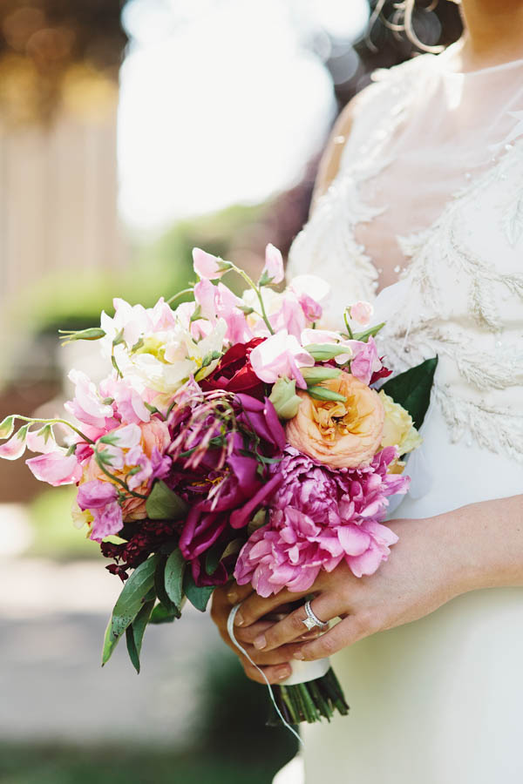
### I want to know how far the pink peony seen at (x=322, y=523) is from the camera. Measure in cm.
83.4

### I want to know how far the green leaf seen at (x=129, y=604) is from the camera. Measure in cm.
84.4

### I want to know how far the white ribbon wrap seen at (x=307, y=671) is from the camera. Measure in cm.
95.9

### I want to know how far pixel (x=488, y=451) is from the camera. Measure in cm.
97.2

